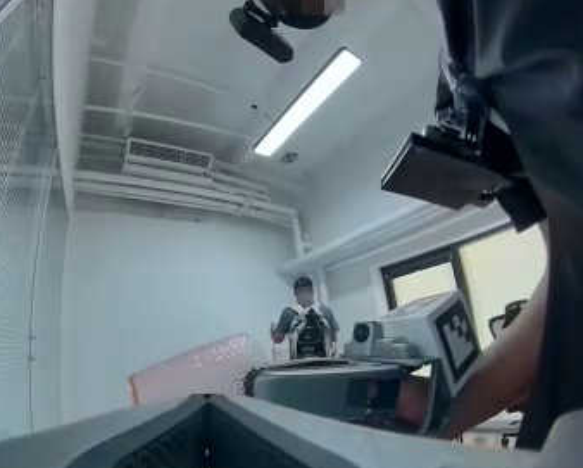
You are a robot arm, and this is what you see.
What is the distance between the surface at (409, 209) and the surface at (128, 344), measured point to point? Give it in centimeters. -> Approximately 302.0 cm.
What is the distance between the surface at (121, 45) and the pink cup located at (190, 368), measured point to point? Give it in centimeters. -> Approximately 256.8 cm.
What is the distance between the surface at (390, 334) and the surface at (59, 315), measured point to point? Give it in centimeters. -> Approximately 255.4 cm.
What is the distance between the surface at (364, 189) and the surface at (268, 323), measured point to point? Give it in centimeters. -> Approximately 203.3 cm.
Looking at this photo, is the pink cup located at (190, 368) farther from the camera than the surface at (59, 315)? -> No.
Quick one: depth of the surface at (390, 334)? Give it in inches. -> Approximately 8.6 in.
